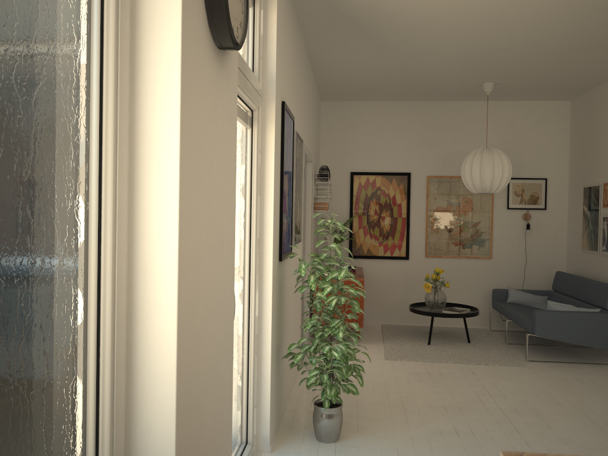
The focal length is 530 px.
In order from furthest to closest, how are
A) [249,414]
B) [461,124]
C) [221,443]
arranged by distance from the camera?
[461,124] > [249,414] > [221,443]

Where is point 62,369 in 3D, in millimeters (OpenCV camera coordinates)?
(-538, 322, 1172)

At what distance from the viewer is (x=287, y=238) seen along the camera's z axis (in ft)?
11.6

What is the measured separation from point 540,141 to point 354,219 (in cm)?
255

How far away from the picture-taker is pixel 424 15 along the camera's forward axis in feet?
12.8

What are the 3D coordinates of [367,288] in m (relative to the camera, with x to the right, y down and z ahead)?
(0.84, 0.84, 6.92)

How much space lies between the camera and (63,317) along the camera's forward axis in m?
1.17

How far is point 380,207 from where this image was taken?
271 inches

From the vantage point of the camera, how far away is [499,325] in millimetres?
6767

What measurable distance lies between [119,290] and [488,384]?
3.86m

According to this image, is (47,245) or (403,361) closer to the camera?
(47,245)

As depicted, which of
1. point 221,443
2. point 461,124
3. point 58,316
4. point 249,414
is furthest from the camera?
point 461,124

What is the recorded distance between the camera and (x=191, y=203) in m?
1.51

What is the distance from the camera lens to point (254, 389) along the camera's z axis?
3010 millimetres

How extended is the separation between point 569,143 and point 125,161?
6560 mm

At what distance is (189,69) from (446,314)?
4664 millimetres

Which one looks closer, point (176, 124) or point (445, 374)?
point (176, 124)

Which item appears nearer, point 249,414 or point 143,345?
point 143,345

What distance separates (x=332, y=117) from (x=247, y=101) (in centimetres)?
431

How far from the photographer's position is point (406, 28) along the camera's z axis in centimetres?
420

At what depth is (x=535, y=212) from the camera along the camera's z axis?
671cm

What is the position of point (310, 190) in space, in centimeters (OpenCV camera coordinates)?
(7, -36, 561)

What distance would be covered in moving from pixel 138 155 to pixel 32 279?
1.55 ft
